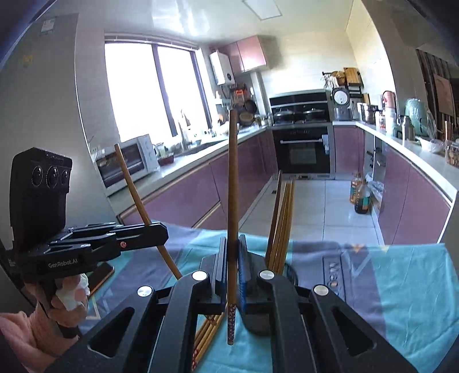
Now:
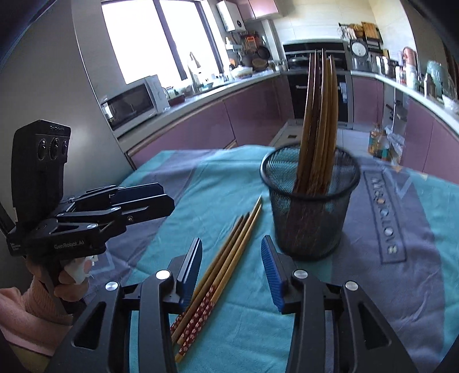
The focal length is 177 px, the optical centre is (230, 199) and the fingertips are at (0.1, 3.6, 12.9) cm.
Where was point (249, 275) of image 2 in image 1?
[222, 344]
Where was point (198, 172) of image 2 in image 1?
[184, 254]
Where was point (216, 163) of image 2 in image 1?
[199, 247]
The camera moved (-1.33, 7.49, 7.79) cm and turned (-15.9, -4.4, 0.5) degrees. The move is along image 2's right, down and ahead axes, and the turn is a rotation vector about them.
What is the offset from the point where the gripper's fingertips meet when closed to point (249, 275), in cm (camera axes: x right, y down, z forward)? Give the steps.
Match in image 1: (222, 344)
Lens distortion: too large to triangulate
Estimated depth ≈ 18.2 cm
Right of the camera ≈ 2.0 cm
Down from the camera ≈ 8.4 cm
Offset = (right, down, depth) - fingertips = (2.0, 8.4, 18.2) - (0.1, 3.6, 12.9) = (1.9, 4.8, 5.3) cm
Is that point where the fingertips would close? no
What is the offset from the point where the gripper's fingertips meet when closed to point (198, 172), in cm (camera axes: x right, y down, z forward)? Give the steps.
Match in image 1: (184, 254)
Lens distortion: too large to triangulate
Estimated depth ≈ 36.3 cm
Right of the camera ≈ -6.7 cm
Down from the camera ≈ -5.6 cm
Offset = (right, down, depth) - fingertips = (-6.7, -5.6, 36.3) - (0.1, 3.6, 12.9) = (-6.8, -9.2, 23.4) cm
Is that point where the fingertips would close? no
